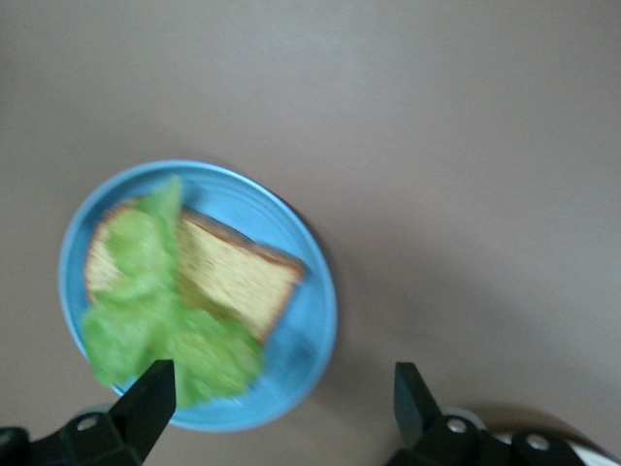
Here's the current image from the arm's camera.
| lateral correction for the crinkled green lettuce leaf at pixel (139, 324) | 4.1 inches to the left. |
| end effector to the blue plate at pixel (298, 347) axial | 4.0 inches. |
| the crinkled green lettuce leaf at pixel (139, 324) range from camera | 9.8 inches. |
